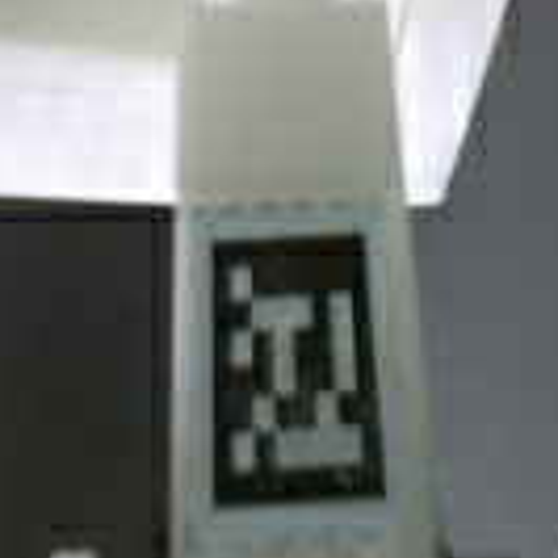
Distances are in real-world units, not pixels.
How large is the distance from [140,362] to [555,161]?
0.143 metres

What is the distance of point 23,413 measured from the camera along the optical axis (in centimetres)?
24.5

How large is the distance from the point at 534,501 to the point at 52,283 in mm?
227

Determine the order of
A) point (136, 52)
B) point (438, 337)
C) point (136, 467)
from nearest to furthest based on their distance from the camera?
point (136, 52), point (438, 337), point (136, 467)

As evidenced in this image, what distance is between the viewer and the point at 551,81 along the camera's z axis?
190mm

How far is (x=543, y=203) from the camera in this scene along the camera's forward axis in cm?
21.5

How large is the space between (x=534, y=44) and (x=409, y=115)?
0.055 metres

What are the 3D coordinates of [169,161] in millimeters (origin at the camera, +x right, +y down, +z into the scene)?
(-25, -15, 151)

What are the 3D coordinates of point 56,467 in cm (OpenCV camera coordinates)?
(-8.9, 4.3, 26.5)

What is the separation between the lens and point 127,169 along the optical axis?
0.150 meters

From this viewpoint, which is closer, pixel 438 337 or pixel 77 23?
pixel 77 23

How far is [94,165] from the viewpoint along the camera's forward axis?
0.149m

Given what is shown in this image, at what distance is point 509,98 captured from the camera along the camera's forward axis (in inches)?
7.57

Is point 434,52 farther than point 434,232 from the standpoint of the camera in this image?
No

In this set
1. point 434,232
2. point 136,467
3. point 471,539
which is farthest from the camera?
point 471,539

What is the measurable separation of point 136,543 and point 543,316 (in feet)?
0.597

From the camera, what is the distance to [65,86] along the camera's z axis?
0.455 ft

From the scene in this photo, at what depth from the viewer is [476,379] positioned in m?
0.262

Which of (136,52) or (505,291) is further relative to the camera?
(505,291)

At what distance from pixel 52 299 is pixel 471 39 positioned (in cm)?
14.1

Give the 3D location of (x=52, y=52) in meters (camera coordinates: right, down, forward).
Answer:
(-0.047, -0.026, 0.135)

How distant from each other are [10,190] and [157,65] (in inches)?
1.55

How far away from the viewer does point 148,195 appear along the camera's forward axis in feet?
0.507
